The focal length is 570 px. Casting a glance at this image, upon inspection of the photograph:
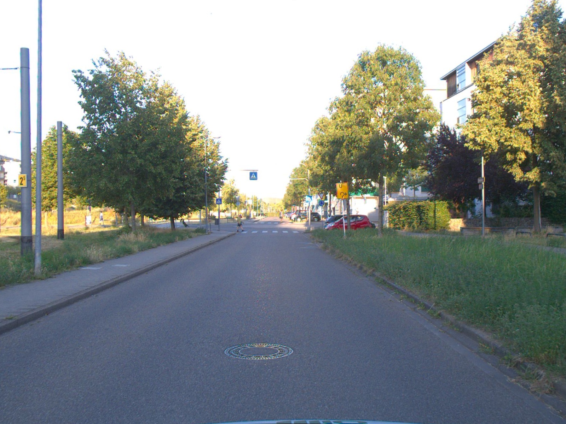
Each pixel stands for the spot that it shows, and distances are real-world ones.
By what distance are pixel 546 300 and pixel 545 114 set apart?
2187cm

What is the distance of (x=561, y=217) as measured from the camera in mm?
38240

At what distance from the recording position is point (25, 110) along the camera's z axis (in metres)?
18.6

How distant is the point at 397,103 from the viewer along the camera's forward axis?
25741 mm

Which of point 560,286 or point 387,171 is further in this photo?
point 387,171

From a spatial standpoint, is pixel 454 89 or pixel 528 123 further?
pixel 454 89

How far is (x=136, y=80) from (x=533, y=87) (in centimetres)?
1803

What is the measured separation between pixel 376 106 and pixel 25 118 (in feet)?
50.5

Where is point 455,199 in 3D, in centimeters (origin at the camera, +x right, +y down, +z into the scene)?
(1213, -86, 4009)

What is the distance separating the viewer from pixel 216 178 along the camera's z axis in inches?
1792

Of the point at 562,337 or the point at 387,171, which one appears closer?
the point at 562,337

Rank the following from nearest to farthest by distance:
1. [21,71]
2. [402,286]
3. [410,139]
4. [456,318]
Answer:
[456,318], [402,286], [21,71], [410,139]

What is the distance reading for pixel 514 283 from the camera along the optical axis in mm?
8251

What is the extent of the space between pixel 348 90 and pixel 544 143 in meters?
9.39

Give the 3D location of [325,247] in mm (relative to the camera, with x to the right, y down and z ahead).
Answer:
(1983, 1568, 26384)

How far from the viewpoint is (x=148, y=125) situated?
88.3ft

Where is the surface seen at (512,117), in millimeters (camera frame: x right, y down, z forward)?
(11802, -4656, 29124)

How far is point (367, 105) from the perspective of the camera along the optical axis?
81.3ft

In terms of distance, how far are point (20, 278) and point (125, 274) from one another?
2.79 metres

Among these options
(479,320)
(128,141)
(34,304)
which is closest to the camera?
(479,320)

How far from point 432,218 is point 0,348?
33786mm

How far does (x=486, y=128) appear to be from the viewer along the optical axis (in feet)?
86.1

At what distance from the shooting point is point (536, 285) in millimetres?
6907
